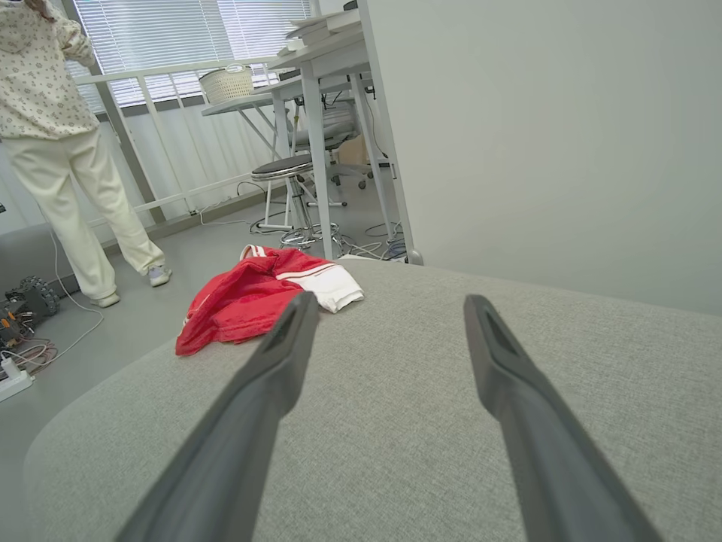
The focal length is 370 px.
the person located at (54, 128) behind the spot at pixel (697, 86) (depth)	902 mm.
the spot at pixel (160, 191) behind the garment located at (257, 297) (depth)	2486 mm.
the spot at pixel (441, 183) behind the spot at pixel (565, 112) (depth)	237 mm.
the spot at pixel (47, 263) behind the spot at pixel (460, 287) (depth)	1399 mm.
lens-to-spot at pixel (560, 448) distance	62 mm.
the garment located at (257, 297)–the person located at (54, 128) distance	1368 mm.
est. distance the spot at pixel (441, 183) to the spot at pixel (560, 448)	737 mm.
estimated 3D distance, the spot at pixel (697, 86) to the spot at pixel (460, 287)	363 mm.
